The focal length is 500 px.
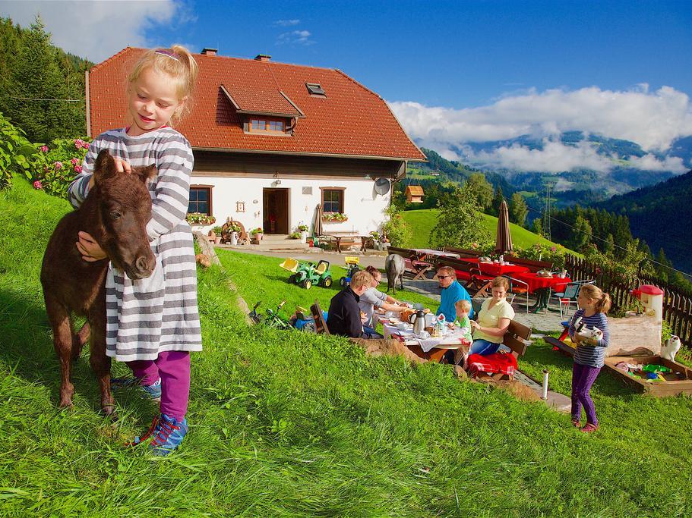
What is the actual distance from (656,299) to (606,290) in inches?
167

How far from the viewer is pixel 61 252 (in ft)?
7.65

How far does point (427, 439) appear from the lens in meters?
3.71

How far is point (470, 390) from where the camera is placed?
5280 millimetres

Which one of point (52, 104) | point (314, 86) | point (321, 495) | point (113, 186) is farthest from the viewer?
point (52, 104)

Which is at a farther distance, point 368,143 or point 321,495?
point 368,143

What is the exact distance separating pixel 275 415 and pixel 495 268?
39.0 feet

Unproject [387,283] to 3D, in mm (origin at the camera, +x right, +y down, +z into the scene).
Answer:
(1257, 747, 15376)

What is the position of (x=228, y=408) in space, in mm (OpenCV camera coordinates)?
(-759, 963, 3184)

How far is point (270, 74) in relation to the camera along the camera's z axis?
25605 mm

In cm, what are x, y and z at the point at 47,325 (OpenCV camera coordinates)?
(-228, 51, 374)

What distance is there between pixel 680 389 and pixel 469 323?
11.3 ft

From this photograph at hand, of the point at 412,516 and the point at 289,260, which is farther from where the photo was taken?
the point at 289,260

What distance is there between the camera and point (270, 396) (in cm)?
350

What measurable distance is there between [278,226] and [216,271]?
1805 centimetres

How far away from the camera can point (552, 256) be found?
16154mm

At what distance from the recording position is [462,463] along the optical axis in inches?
137

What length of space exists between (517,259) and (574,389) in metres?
9.57

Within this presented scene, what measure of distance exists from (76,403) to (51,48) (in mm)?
44751

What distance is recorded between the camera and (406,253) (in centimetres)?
1723

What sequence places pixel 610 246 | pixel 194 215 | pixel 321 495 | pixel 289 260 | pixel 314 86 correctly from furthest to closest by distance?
pixel 610 246 → pixel 314 86 → pixel 194 215 → pixel 289 260 → pixel 321 495

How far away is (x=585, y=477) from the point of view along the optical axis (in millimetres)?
3997

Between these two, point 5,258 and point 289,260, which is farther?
point 289,260
